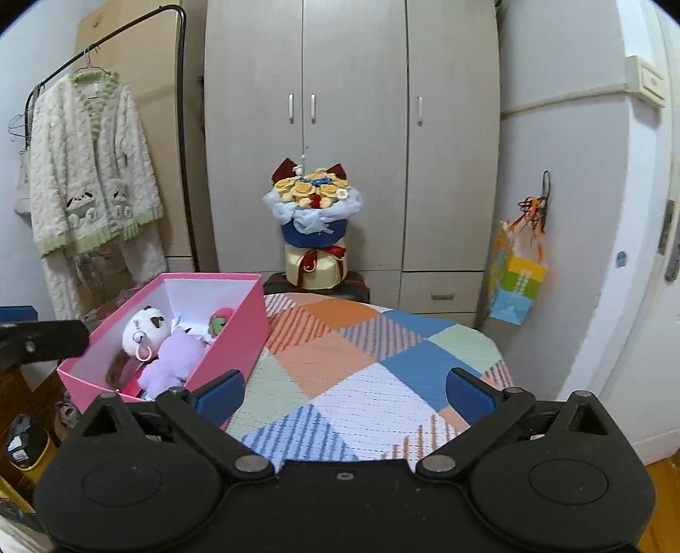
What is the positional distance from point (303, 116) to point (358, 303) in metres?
0.683

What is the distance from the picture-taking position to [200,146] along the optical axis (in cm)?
116.2

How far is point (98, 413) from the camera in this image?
0.210ft

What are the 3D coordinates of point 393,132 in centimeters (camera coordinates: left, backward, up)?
(-16.7, -94.8, 56.0)

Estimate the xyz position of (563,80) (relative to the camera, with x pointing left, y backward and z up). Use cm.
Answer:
(-57.5, -52.3, 57.2)

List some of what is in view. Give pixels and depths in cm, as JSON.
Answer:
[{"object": "white plush bear", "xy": [142, 329], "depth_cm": 39.3}, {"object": "pink box", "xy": [238, 327], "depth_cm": 40.3}, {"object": "patchwork cloth", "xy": [340, 365], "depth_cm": 47.3}, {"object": "purple plush", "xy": [174, 362], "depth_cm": 35.3}, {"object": "colourful gift bag", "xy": [517, 280], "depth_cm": 73.1}, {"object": "flower bouquet", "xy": [314, 208], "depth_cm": 80.8}]

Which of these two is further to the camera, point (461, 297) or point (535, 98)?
point (461, 297)

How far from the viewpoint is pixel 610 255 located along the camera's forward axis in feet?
1.537

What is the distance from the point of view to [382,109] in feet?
2.989

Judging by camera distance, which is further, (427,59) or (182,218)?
(182,218)

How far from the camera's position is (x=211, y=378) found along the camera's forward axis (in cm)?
32.3

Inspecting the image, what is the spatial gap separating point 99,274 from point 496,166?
1.847m

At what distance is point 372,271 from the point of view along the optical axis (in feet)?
3.883

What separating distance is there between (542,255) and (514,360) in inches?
14.68

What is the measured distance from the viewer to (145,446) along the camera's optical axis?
0.053 meters

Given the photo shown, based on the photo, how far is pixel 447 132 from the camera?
94.4 cm

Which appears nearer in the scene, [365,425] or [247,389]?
[365,425]

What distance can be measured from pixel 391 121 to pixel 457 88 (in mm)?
279
